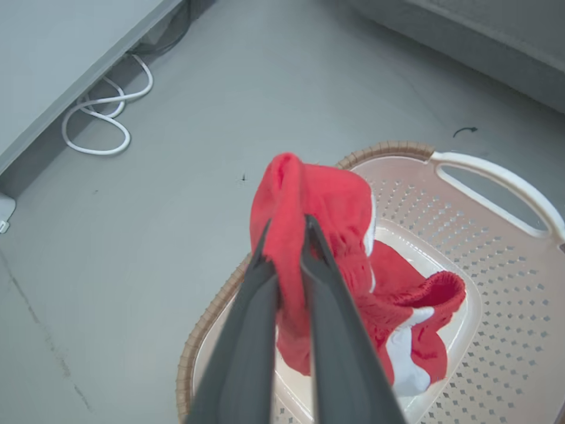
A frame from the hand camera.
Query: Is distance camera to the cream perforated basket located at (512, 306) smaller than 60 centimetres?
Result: yes
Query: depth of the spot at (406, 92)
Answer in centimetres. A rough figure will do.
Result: 43 centimetres
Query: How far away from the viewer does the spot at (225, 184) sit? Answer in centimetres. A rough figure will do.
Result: 45 centimetres
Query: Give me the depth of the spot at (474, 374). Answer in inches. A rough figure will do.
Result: 11 inches
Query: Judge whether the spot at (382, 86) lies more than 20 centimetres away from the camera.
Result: yes
